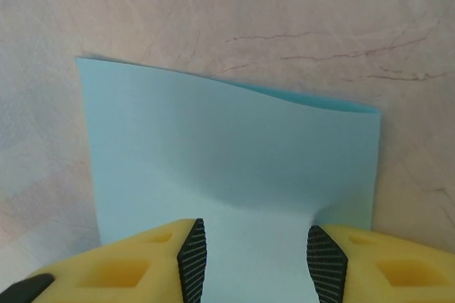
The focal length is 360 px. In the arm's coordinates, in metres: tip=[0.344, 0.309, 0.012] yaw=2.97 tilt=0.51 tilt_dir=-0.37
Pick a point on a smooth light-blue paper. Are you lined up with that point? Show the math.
Smooth light-blue paper: pixel (254, 160)
Where the gripper would land: (271, 224)
Offset right in the image: about -0.004 m
Offset up in the image: about 0.019 m
Image right, in the arm's axes = (cos(yaw), sin(yaw)) = (cos(2.97), sin(2.97)) = (-0.985, 0.171)
Image up, in the arm's axes = (-sin(yaw), cos(yaw)) = (-0.171, -0.985)
Move = offset right * image right + offset up * image up = -0.004 * (-0.985, 0.171) + 0.019 * (-0.171, -0.985) = (0.001, -0.019) m
Goal = tip + move = (0.344, 0.309) + (0.001, -0.019) = (0.345, 0.290) m
Distance to move = sqrt(0.001^2 + (-0.019)^2) = 0.019 m
Lined up (within 0.02 m)? 0.019 < 0.02, so yes
